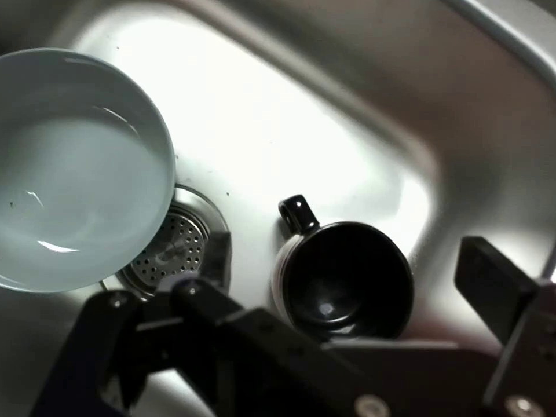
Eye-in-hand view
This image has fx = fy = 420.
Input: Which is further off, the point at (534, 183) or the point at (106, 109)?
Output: point at (106, 109)
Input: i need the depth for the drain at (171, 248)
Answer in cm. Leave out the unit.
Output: 38
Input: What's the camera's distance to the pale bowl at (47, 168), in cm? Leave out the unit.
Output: 36
